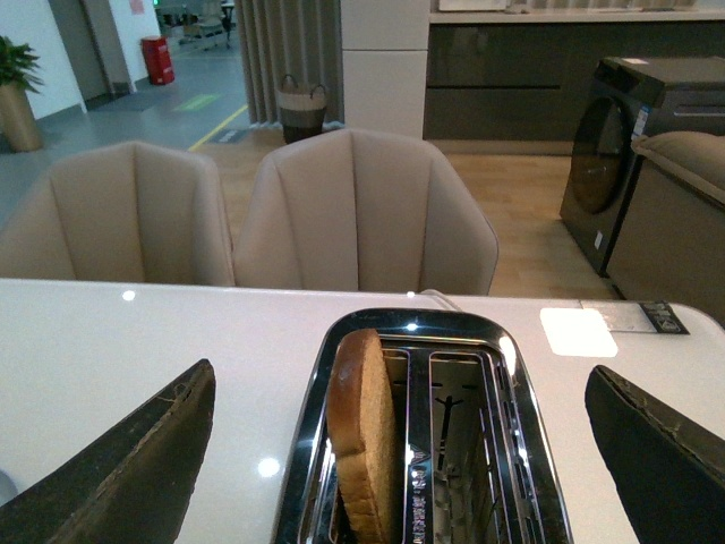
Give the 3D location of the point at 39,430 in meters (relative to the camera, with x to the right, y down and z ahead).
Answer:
(-0.369, 0.175, 0.509)

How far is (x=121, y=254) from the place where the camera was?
0.900 m

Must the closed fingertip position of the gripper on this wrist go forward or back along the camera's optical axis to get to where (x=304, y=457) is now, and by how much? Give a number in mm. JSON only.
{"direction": "forward", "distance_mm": 158}

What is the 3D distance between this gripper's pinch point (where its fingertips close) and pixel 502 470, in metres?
0.196

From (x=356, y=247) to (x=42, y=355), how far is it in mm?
558

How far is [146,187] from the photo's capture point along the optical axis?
85.9 centimetres

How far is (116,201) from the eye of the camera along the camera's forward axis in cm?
86.8

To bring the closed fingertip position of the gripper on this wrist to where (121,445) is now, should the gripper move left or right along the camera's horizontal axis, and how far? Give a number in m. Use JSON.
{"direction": "left", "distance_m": 0.046}

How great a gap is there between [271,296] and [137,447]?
0.674 m

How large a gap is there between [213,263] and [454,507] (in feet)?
1.939

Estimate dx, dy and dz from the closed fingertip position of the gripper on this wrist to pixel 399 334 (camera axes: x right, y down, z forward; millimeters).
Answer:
(20, 22, 245)

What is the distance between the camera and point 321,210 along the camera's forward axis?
0.884 m

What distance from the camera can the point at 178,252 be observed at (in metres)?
0.864

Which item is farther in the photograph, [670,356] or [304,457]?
[670,356]

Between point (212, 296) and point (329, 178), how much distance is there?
1.044 feet

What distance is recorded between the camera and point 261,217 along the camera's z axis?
2.690 ft

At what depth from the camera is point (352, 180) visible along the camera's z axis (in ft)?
2.925

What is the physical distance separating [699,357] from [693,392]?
76 mm

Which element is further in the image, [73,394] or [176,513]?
[73,394]

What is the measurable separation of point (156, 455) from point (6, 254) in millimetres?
945

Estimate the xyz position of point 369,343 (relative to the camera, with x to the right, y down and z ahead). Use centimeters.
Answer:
(0.5, 4.3, 29.2)

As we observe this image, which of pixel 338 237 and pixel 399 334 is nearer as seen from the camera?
pixel 399 334

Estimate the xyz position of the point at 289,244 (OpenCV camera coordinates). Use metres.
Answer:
(-0.141, -0.063, 0.875)

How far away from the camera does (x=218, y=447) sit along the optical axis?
0.488 metres

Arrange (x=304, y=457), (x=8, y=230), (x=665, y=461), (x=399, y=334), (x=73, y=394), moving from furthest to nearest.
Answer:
(x=8, y=230) > (x=73, y=394) > (x=399, y=334) > (x=304, y=457) > (x=665, y=461)

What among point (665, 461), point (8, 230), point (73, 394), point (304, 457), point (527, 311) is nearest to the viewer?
point (665, 461)

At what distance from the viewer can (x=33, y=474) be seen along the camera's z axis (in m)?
0.461
